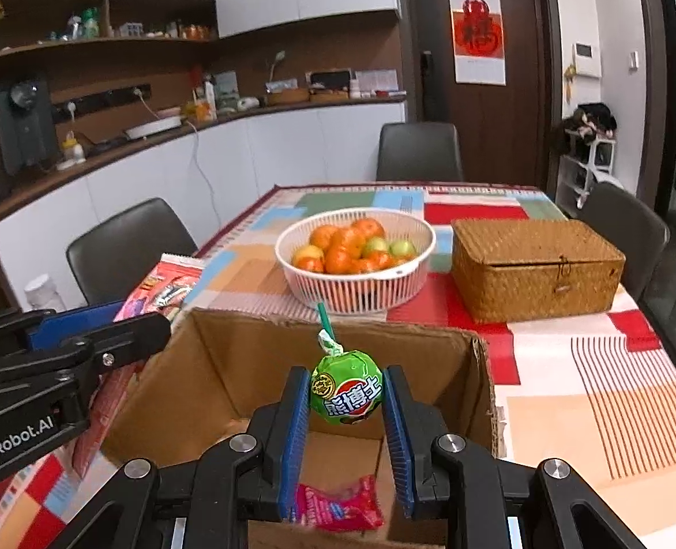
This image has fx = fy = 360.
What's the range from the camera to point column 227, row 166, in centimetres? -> 172.7 centimetres
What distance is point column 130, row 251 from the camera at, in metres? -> 0.814 metres
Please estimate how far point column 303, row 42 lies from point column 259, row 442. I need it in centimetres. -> 229.3 centimetres
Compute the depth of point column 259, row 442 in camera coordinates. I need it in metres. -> 0.079 metres
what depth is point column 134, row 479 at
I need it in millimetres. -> 61 millimetres
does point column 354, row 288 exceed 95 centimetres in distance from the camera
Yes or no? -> no
